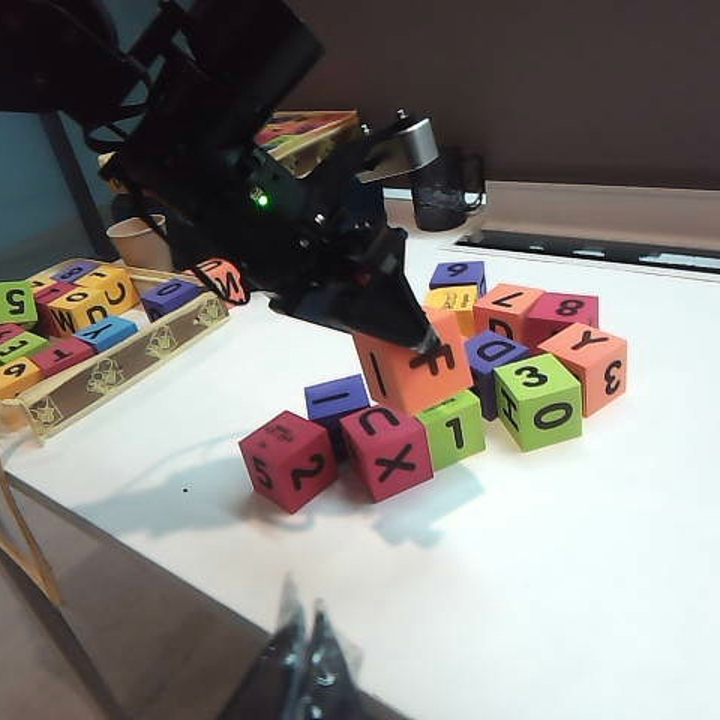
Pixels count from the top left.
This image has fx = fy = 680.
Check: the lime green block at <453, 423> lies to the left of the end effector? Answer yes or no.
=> no
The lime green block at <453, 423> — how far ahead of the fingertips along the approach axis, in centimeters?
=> Approximately 35.6 cm.
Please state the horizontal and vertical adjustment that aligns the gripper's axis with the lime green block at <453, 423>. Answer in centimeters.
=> 6.5 cm right, 23.2 cm down.
